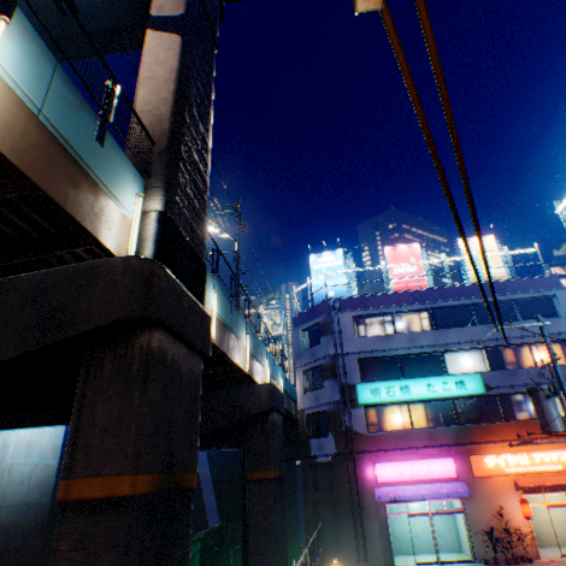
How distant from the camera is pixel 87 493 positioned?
22.8ft

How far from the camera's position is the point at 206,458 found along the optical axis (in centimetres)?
5058

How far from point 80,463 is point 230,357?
9076mm

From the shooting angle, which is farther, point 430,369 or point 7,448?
point 430,369

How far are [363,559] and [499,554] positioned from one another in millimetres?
7010

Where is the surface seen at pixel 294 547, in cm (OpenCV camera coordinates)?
(172, 3628, 5324)

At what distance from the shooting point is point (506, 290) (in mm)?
25564

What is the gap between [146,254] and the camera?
29.4 ft

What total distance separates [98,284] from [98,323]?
2.85 feet

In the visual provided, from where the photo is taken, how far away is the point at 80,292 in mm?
8117

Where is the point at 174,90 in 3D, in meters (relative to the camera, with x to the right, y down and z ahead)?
(-3.18, -5.67, 11.50)

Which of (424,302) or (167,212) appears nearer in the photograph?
(167,212)

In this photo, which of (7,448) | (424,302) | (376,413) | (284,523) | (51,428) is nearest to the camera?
(7,448)

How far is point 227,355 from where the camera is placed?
15.8m

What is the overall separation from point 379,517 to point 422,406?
678 cm

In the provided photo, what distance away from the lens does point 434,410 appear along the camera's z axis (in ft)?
77.9

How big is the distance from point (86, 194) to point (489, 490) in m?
24.5

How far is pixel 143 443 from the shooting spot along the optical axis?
735 centimetres

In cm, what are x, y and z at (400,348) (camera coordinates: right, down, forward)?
(781, 433, 2510)

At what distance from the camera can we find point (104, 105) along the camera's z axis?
827 centimetres

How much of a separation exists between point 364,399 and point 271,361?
20.8 feet

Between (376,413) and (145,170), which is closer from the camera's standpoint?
(145,170)

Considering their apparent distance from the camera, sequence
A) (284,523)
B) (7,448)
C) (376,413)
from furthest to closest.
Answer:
(376,413) → (284,523) → (7,448)
